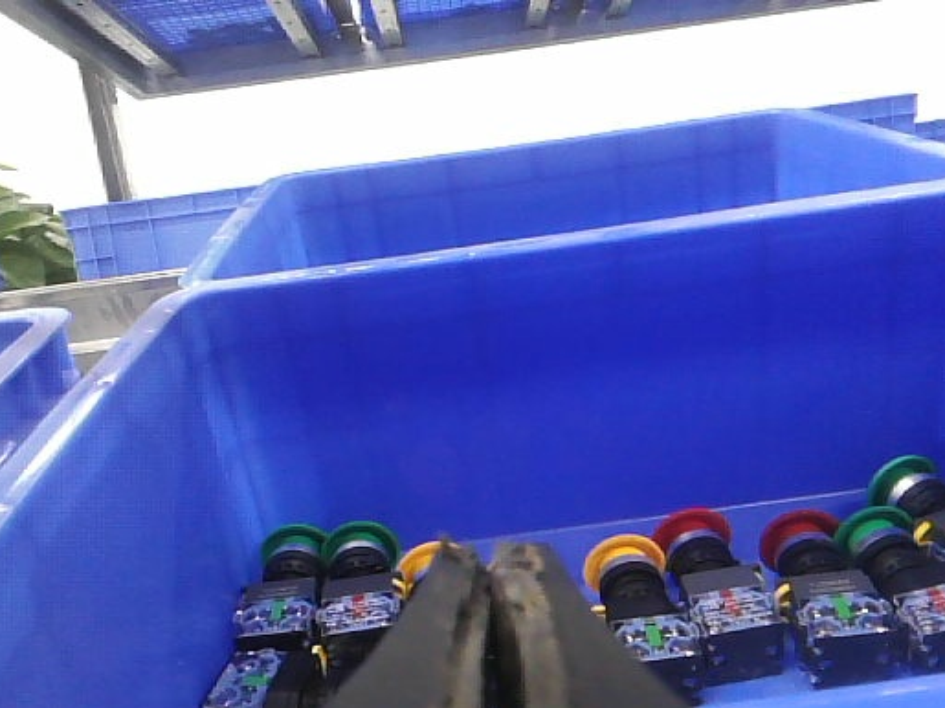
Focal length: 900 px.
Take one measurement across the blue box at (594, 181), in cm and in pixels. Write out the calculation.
True size ≈ 42.7 cm
Opposite edges: (216, 233), (913, 139)
Size in pixels = √((913 − 216)² + (233 − 139)²) = 703 px
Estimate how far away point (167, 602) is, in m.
0.337
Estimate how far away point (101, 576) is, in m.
0.287
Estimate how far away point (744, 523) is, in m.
0.471
